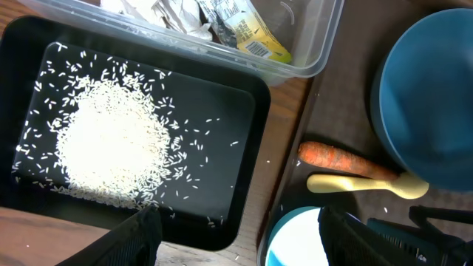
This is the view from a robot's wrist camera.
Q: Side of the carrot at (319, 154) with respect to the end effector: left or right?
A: right
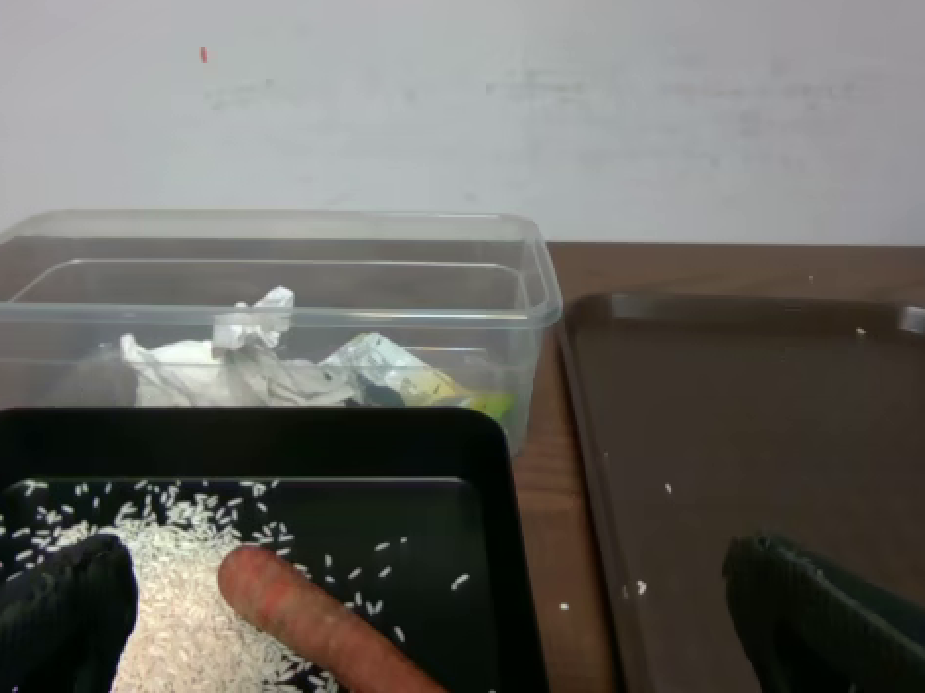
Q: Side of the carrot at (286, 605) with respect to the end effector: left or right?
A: left
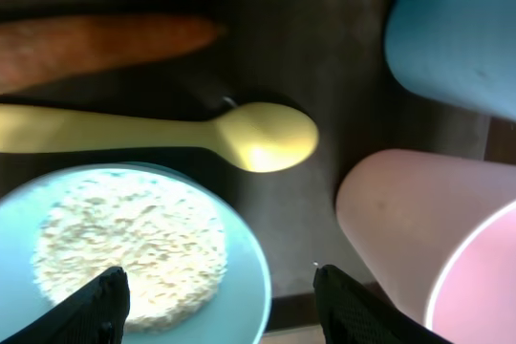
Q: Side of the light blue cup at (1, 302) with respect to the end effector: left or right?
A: left
